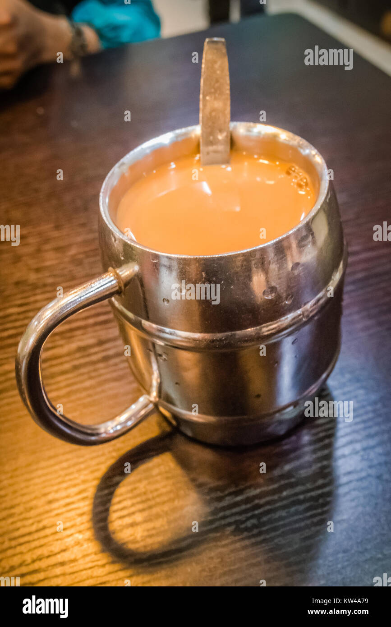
[request] Sanity check: how long is the milk tea really? In millimetres, please.
[reply] Looks like 73 mm.
[request] The mug rim, length end to end? In millimetres, please.
[reply] Looks like 85 mm.
[request] Compare the depth of the mug handle at (34,367) and the mug rim. Which is farther?
[reply] Farther: the mug rim
